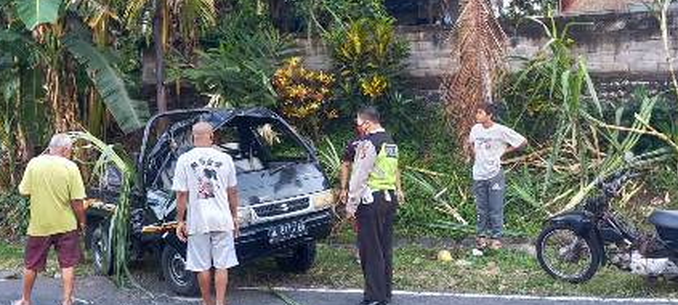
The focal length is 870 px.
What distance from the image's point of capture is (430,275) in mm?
8732

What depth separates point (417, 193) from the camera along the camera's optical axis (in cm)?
1147

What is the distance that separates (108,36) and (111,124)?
54.2 inches

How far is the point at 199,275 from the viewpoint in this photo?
7.13 metres

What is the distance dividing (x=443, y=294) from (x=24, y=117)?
6.82 metres

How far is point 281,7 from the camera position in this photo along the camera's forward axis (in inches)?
593

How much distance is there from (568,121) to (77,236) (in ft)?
21.1

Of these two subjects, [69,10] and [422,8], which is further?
[422,8]

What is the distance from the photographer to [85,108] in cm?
1269

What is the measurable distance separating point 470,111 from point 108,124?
5682 millimetres

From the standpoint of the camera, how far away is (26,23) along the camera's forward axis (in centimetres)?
964

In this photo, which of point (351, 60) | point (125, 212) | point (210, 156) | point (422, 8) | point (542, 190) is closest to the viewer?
point (210, 156)

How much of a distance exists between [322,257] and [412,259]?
985 millimetres

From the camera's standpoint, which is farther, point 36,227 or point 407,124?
point 407,124

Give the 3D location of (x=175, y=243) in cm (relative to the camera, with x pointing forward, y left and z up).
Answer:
(807, 154, -85)

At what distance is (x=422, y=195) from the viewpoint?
11.4 meters

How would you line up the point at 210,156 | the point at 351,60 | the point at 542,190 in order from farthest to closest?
1. the point at 351,60
2. the point at 542,190
3. the point at 210,156

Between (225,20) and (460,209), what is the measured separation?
5.68m

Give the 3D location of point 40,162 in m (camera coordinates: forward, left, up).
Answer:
(7.40, 2.60, -0.09)

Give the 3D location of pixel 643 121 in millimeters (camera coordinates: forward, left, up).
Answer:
(11021, -3744, 387)

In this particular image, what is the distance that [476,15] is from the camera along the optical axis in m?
10.6

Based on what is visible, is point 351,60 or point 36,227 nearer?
point 36,227

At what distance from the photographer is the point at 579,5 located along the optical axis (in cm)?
2044
